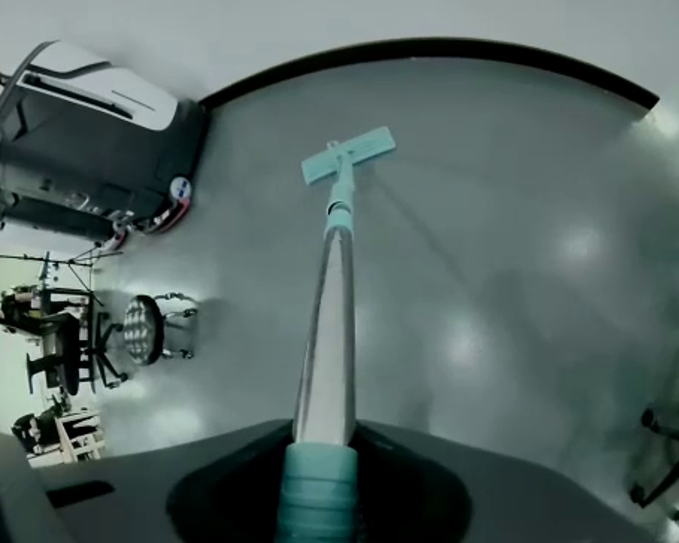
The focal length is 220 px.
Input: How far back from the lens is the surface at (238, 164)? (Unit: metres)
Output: 1.045 metres.
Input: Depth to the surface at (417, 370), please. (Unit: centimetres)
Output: 64.4 centimetres.
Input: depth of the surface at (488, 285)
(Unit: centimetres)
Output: 62.6 centimetres.
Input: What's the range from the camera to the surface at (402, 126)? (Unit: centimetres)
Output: 80.6 centimetres.
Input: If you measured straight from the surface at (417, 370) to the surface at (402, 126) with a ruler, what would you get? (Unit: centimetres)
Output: 88.5 centimetres.
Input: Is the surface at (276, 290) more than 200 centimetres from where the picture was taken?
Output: No.
